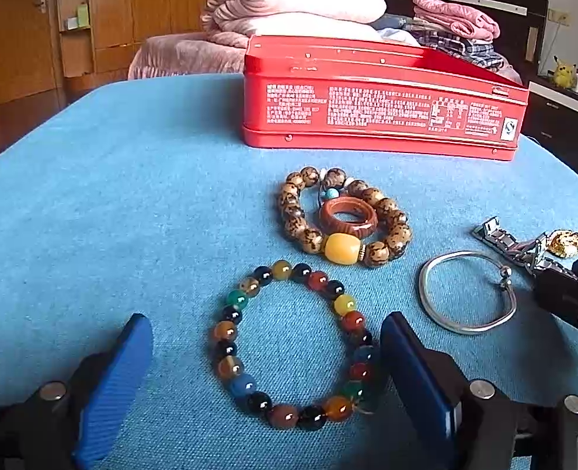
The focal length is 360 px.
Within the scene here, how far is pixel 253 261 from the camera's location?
0.155m

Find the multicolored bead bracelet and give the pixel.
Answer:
(295, 345)

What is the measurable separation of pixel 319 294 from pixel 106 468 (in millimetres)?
99

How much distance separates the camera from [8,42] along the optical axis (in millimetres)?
2390

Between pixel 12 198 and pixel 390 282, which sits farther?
pixel 12 198

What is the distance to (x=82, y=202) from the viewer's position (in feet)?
0.620

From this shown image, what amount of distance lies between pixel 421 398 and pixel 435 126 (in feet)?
0.765

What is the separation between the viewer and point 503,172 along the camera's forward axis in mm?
255

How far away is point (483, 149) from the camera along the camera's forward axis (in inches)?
10.67

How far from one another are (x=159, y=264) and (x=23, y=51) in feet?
13.120

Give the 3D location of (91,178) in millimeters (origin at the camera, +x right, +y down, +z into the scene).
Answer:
(-133, -37, 214)

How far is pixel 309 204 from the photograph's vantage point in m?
0.195

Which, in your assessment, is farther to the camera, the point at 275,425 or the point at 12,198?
the point at 12,198

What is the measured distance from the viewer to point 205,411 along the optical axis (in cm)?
9.6

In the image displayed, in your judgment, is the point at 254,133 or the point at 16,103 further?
the point at 16,103

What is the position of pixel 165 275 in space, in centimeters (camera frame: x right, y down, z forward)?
(-5.1, 1.7, 14.4)

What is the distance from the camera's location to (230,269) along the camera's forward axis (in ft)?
0.494

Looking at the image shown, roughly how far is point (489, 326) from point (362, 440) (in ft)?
0.233
